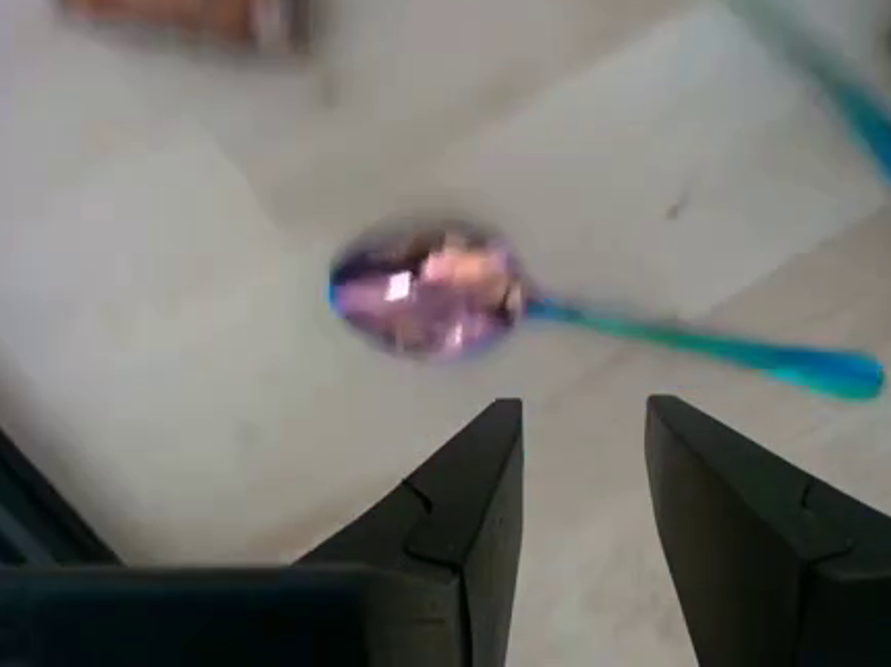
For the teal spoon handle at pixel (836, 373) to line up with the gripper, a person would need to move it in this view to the left.
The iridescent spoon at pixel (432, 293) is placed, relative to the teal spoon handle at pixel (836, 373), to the left in this shot.
